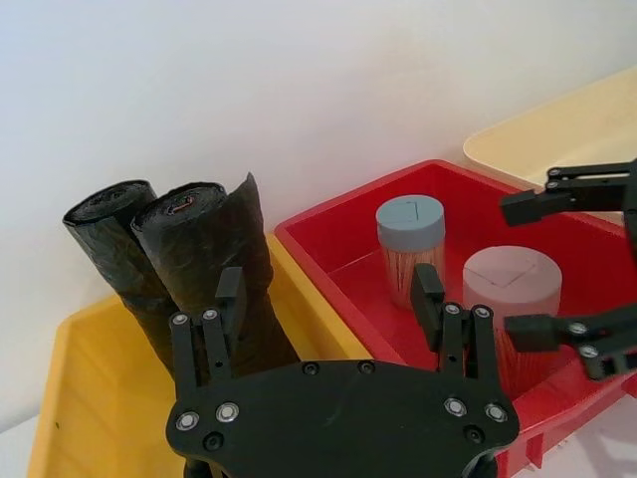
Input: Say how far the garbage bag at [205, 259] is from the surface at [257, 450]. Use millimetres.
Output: Best guess: 105 millimetres.
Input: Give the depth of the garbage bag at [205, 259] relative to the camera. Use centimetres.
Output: It's about 18.2 centimetres away.
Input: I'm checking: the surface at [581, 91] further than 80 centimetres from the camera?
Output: No.
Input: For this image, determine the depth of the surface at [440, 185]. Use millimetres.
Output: 402 millimetres, roughly.
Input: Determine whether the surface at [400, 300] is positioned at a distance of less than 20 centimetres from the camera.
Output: No.
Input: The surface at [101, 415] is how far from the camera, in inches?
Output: The depth is 10.9 inches.
